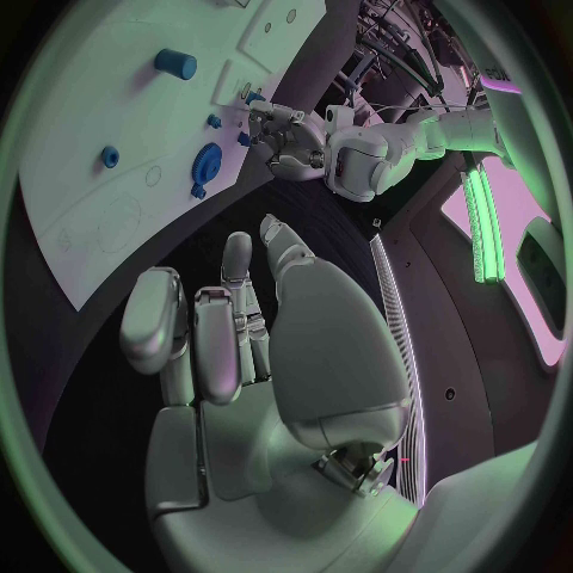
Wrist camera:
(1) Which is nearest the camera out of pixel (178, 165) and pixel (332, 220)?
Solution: pixel (178, 165)
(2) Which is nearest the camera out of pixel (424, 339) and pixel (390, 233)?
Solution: pixel (424, 339)
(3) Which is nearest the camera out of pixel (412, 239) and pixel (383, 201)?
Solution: pixel (412, 239)
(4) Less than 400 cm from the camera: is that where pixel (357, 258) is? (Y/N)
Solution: Y
